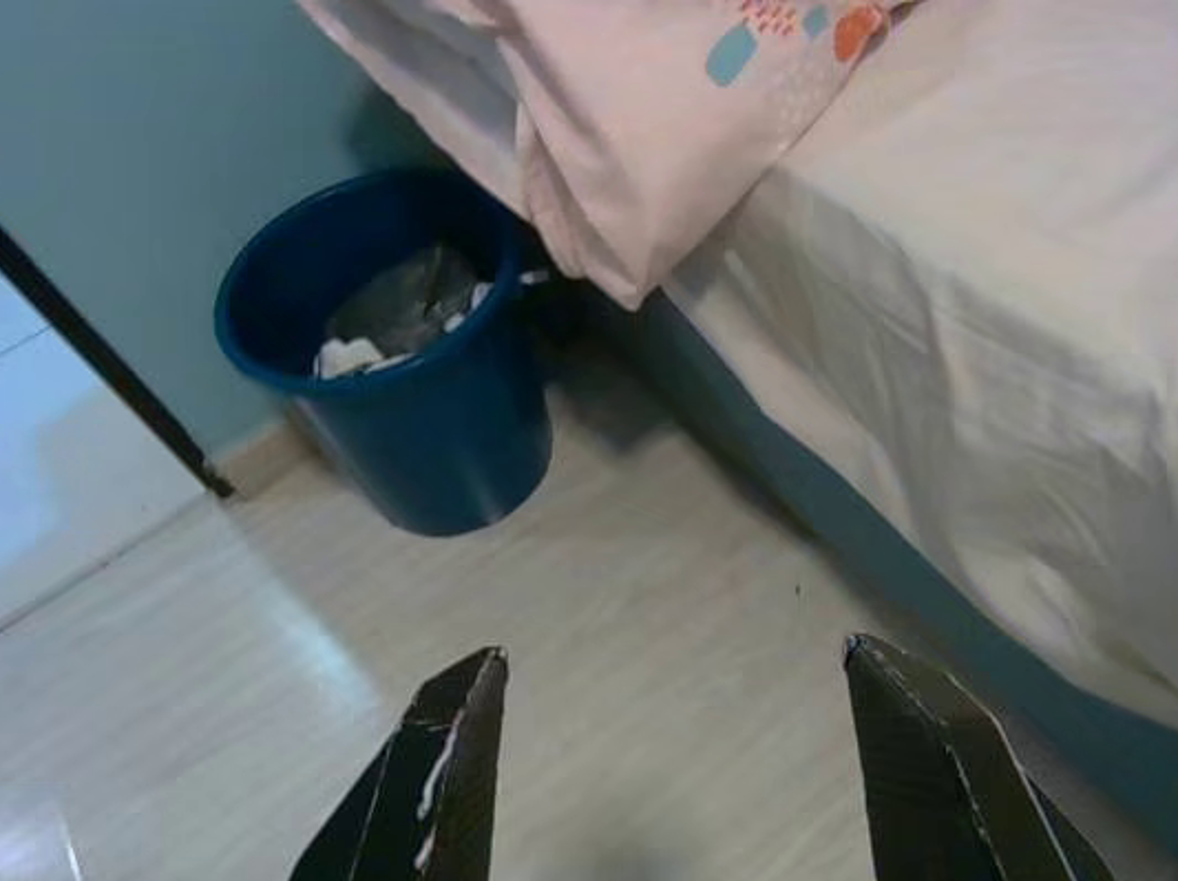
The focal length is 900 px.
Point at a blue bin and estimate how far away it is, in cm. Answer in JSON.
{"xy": [440, 431], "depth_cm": 84.8}
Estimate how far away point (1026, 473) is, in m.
0.507
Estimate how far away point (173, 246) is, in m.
0.852
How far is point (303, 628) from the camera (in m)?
0.956
